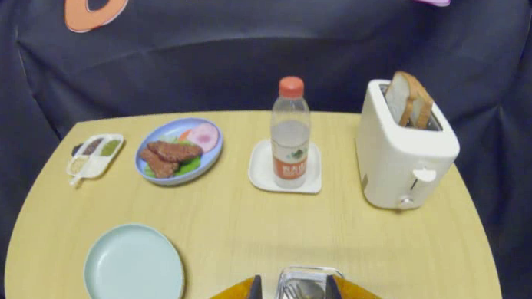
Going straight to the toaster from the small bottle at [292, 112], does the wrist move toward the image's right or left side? right
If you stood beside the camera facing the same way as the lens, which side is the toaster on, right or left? right
